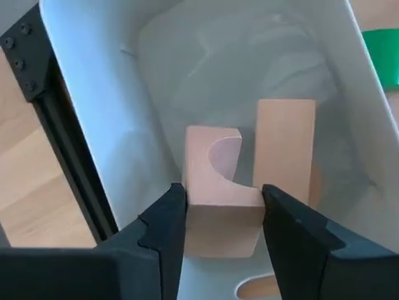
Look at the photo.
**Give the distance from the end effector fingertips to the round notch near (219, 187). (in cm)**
0.6

